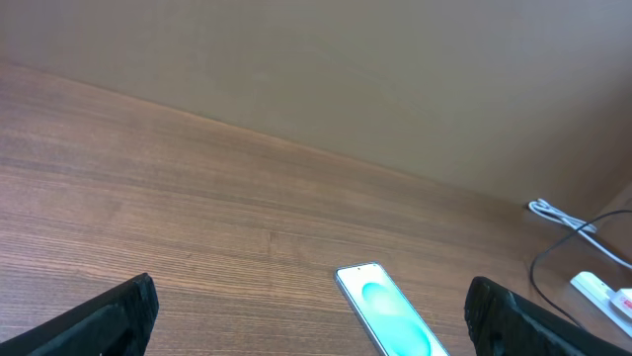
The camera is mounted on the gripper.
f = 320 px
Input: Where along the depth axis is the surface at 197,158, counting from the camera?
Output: Roughly 46.1 centimeters from the viewpoint.
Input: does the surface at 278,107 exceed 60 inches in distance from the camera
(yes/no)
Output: no
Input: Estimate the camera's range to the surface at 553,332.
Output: The camera is 6.3 centimeters from the surface at 553,332.
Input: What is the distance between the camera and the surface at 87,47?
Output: Roughly 49.3 centimeters.
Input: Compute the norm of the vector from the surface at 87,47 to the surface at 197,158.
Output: Roughly 25.7 centimeters in a straight line.
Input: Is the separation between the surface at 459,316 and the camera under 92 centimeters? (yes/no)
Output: yes
